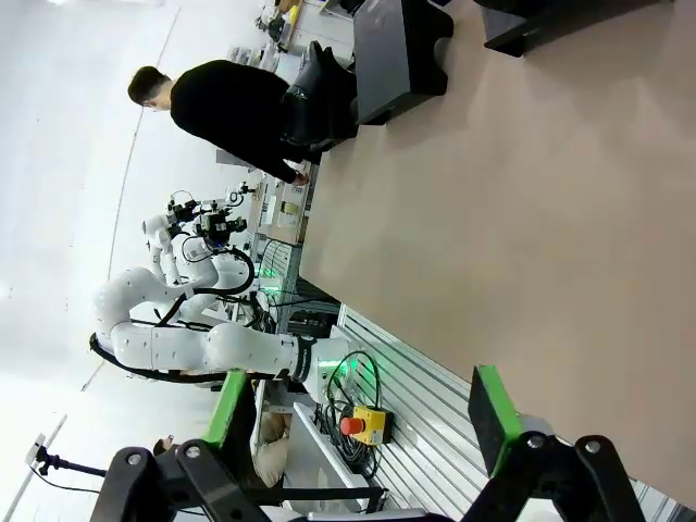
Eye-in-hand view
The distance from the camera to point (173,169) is 437 centimeters.
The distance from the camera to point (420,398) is 73 centimeters.
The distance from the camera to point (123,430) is 333 centimeters.
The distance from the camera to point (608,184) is 28 centimeters.
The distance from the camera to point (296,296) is 214 centimeters.
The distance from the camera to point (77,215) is 404 centimeters.
